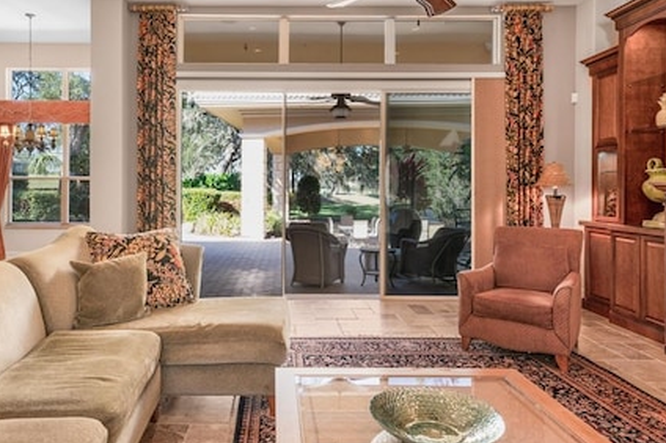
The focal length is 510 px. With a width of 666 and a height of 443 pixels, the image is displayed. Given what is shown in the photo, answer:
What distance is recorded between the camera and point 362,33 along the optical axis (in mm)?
5512

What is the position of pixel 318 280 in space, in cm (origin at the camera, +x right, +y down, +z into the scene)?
(-19, 65, 582)

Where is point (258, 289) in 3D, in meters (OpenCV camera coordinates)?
(-0.88, 0.78, 5.86)

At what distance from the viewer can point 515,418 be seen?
6.70 ft

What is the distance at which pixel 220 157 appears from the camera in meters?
6.08

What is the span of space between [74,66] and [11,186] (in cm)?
211

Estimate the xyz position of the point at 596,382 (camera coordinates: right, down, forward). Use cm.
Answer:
(164, 100, 349)

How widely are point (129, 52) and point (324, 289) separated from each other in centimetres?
333

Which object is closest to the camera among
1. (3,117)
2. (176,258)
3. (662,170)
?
(176,258)

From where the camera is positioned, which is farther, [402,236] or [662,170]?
[402,236]

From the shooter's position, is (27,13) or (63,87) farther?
(63,87)

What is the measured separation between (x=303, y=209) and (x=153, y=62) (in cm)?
229

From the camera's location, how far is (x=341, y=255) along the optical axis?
19.3ft

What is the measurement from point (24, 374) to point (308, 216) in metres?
3.97

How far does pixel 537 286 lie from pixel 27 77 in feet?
25.0

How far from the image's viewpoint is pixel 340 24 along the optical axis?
5.45 metres

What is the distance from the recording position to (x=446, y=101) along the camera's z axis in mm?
5680

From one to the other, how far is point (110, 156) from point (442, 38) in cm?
375

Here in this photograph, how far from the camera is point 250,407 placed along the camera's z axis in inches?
115

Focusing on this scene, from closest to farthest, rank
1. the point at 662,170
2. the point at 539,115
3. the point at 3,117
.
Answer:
the point at 662,170 < the point at 539,115 < the point at 3,117

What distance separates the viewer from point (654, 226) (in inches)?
178

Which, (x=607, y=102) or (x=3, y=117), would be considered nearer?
(x=607, y=102)

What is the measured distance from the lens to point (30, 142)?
22.1 ft
